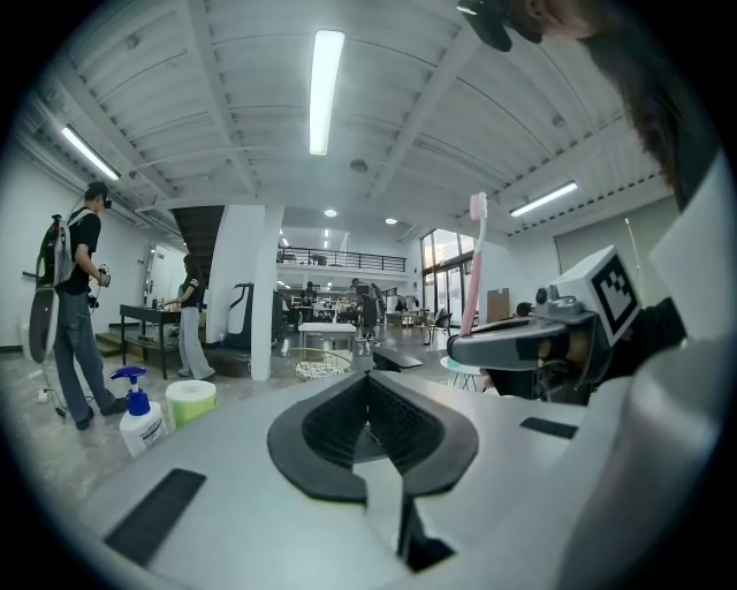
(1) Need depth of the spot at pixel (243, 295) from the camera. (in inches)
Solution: 93.1 inches
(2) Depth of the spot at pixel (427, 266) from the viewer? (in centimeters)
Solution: 561.2 centimeters
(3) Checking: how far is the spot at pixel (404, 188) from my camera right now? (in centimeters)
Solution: 238.9 centimeters
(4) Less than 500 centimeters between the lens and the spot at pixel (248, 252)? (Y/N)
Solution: Y
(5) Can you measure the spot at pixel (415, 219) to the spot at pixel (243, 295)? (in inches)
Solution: 123.2 inches
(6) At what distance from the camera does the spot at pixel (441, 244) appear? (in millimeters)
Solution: 5675 millimeters
